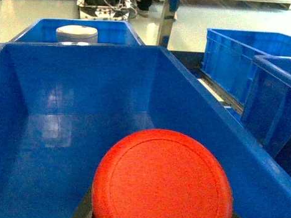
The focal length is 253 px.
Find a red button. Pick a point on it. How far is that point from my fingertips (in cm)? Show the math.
Where the fingertips would meet: pixel (144, 179), depth ≈ 10.0 cm
Red button: pixel (162, 195), depth ≈ 6.5 cm
Ahead = object depth − fingertip depth = 6.5 − 10.0 = -3.5 cm
Right of the fingertips ≈ 0.1 cm
Down from the fingertips ≈ -0.4 cm
Distance = √(ahead² + right² + down²) = √((-3.5)² + 0.1² + (-0.4)²) = 3.5 cm
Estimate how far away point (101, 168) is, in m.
0.07
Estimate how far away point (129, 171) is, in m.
0.07
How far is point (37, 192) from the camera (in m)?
0.41
